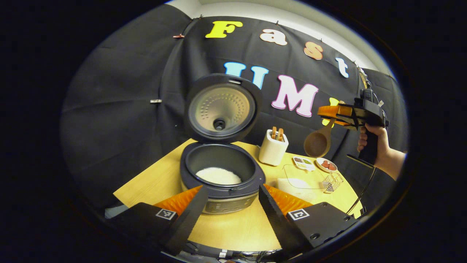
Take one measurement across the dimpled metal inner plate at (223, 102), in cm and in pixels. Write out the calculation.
Physical span ≈ 20.1 cm
Edges: (188, 115), (255, 104)
Span in pixels = √((255 - 188)² + (115 - 104)²) = 68 px
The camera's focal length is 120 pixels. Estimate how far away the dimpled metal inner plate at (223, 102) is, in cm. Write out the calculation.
Depth = focal length × physical span / span in pixels = 120 × 20.1 / 68 = 35.5 cm
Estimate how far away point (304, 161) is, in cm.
68.3
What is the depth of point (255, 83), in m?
0.761
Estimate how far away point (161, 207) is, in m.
0.073
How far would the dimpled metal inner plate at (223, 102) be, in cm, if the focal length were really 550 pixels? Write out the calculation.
Depth = focal length × physical span / span in pixels = 550 × 20.1 / 68 = 162.6 cm
